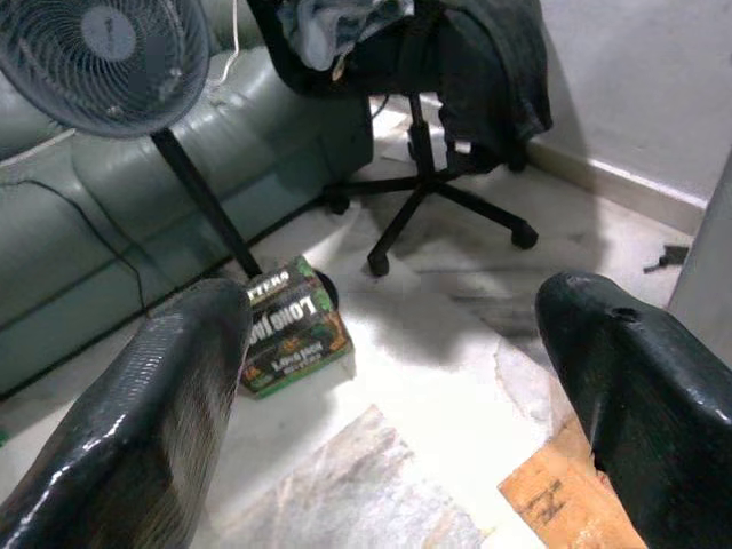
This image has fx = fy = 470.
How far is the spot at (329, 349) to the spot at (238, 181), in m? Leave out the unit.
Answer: 0.455
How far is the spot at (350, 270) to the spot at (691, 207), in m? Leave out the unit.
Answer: 0.781
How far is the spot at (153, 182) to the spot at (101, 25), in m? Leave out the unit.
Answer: 0.446
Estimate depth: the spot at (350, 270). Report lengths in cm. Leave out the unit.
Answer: 116.0
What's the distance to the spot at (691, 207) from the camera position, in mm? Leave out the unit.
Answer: 1013
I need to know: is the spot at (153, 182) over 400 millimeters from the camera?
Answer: yep
